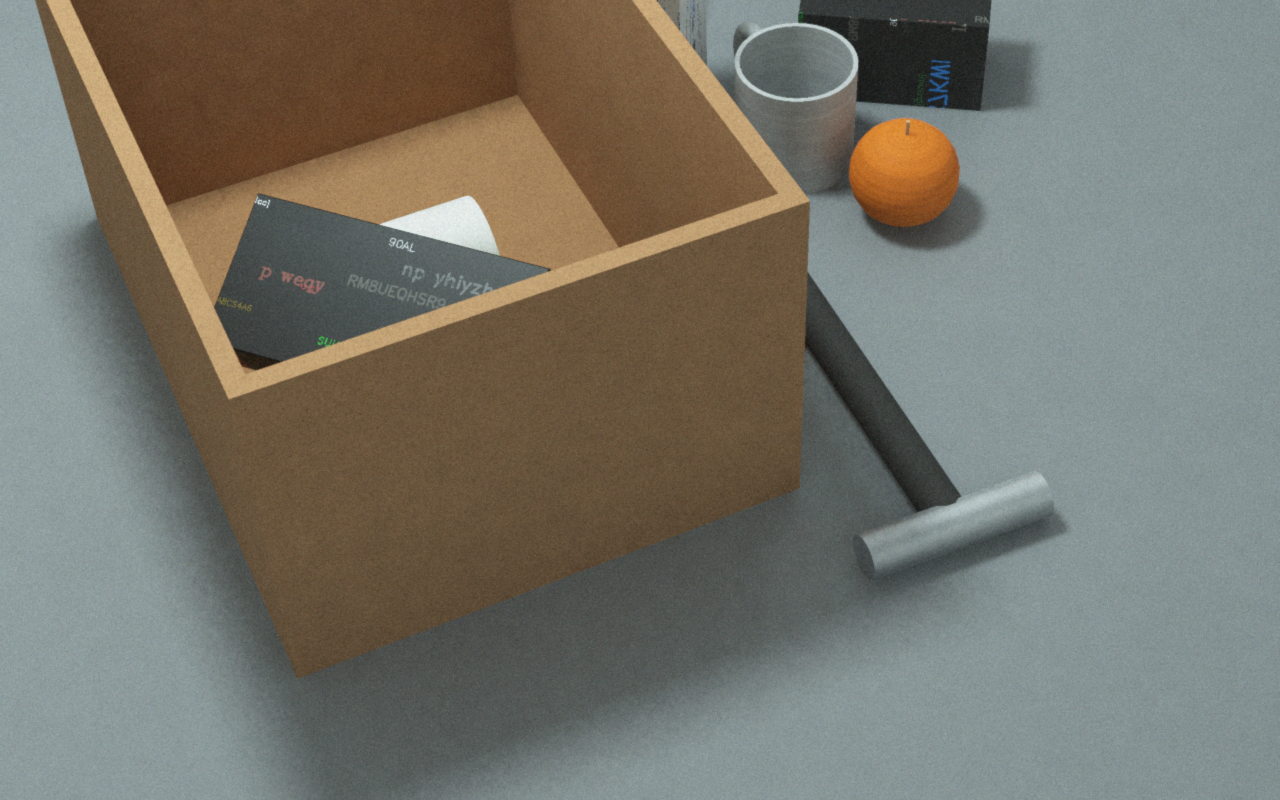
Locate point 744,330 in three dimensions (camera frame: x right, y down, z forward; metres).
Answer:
(0.054, -0.036, 1.145)

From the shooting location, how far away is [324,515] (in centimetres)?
110.3

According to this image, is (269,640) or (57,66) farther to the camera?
(57,66)

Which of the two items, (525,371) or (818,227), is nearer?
(525,371)

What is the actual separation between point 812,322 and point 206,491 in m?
0.366

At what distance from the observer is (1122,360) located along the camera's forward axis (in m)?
1.321

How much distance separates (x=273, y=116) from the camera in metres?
1.422

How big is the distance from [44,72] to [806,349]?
581mm

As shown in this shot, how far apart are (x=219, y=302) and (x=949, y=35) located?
508mm

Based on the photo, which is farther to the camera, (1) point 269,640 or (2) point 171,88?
(2) point 171,88

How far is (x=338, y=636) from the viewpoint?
3.850 feet

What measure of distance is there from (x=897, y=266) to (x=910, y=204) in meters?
0.041

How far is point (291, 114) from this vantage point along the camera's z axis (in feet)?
4.682

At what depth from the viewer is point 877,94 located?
4.853 feet

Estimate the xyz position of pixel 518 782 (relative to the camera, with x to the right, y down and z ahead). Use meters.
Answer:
(-0.062, 0.195, 1.135)

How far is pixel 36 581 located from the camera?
1.233 meters

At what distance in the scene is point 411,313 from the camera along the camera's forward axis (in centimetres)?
122.2

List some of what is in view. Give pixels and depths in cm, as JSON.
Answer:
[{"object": "hammer", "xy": [912, 464], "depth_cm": 123.9}, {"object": "box", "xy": [912, 48], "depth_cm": 144.7}]
